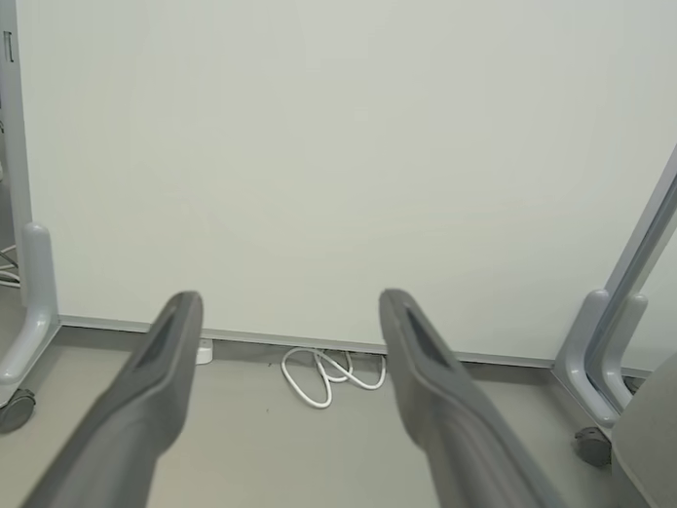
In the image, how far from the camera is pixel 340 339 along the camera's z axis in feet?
2.869

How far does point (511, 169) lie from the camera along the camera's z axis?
0.757 metres

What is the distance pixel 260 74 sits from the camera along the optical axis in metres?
0.653

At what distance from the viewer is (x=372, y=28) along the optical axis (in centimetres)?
64.4

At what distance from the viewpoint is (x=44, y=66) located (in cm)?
61.8

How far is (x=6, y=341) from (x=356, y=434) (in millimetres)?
649

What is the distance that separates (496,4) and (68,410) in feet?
2.800

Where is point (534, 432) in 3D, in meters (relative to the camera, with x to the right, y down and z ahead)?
(0.355, 0.323, 0.873)

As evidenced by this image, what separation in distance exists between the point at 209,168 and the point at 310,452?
463 millimetres

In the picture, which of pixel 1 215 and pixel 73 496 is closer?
pixel 73 496

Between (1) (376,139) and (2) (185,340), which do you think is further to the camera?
(1) (376,139)

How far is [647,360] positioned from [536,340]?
254 mm

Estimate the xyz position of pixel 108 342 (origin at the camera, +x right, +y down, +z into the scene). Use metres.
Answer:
(-0.429, 0.166, 0.862)

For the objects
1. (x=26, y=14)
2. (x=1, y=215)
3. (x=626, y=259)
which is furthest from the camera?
(x=1, y=215)

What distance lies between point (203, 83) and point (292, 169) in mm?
173

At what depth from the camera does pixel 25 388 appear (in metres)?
0.732

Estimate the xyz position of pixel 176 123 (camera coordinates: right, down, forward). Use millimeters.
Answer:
(-228, -186, 670)

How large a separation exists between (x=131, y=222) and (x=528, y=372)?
0.837 m

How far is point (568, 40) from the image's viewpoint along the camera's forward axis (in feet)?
2.222

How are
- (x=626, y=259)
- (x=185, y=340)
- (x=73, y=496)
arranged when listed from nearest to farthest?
(x=73, y=496) → (x=185, y=340) → (x=626, y=259)

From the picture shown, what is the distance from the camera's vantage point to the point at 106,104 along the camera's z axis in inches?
25.55

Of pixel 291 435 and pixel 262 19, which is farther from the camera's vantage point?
pixel 291 435

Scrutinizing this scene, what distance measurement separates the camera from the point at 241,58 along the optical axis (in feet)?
2.108
